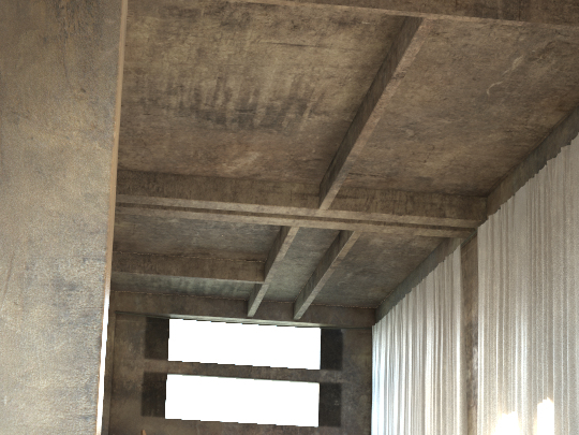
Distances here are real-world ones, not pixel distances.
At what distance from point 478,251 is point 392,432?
710cm

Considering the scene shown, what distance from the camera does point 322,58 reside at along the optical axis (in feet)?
52.1

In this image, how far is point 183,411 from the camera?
5591cm

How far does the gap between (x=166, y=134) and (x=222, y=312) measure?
36.7 feet

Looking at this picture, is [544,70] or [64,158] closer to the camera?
[64,158]

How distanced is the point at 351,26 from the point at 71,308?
11099mm

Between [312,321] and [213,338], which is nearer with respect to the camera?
[312,321]

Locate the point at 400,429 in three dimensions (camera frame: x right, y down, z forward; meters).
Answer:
(2.98, 5.53, 24.78)

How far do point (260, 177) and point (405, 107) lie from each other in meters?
4.03

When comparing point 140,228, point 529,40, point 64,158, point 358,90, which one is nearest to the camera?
point 64,158

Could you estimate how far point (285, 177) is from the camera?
66.5 ft

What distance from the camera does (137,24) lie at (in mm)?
14955

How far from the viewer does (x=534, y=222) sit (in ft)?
58.9

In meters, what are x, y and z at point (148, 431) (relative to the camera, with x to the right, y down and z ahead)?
(-4.18, 6.27, 27.41)

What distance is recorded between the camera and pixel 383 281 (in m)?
27.0

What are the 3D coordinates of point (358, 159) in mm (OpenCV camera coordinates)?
(1337, -1086, 19393)

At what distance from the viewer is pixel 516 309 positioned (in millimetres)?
18300

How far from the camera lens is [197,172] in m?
20.1

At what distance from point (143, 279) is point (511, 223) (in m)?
11.9

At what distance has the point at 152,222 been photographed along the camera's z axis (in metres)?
22.9

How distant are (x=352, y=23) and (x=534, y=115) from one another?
4.42 m

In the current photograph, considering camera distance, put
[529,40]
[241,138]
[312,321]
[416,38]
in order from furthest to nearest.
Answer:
[312,321]
[241,138]
[529,40]
[416,38]

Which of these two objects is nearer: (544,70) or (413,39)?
(413,39)
